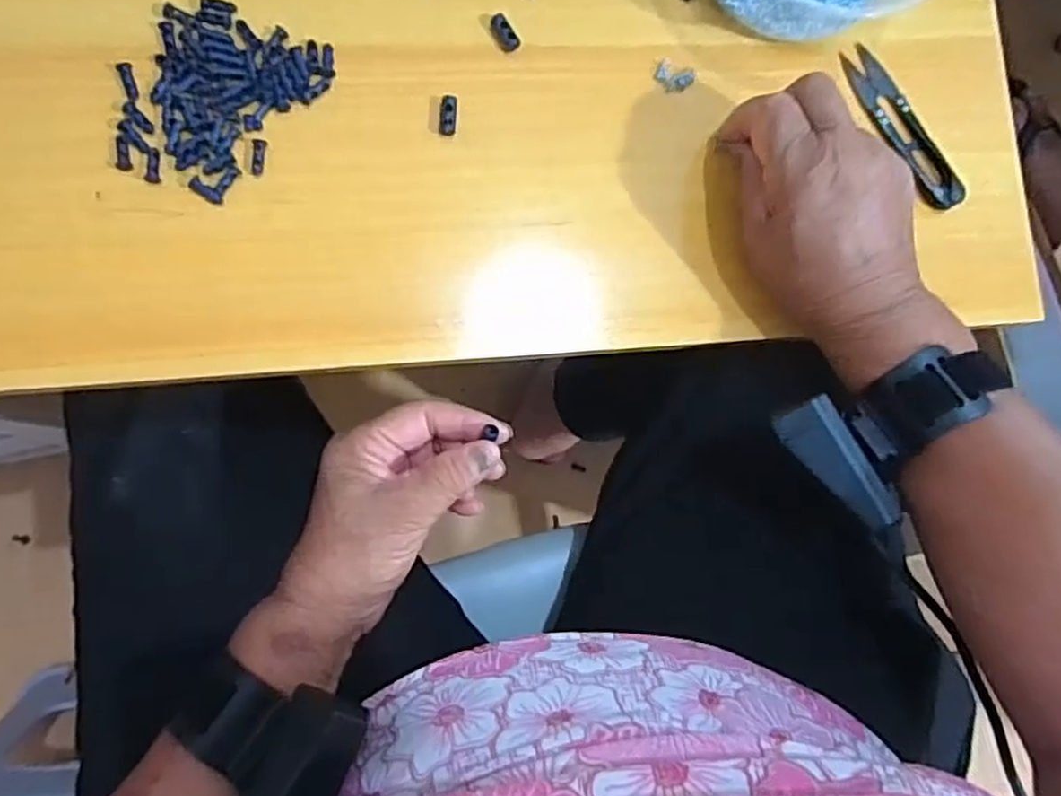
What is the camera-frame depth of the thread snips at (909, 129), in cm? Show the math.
Edge pixels: (842, 54), (948, 211)
Real size across the line of sight ≈ 10.7 cm
Apparent size = √((948 − 842)² + (211 − 54)²) = 189 px
Focal length ≈ 720 px
Depth = focal length × real size / apparent size = 720 × 10.7 / 189 = 40.8 cm
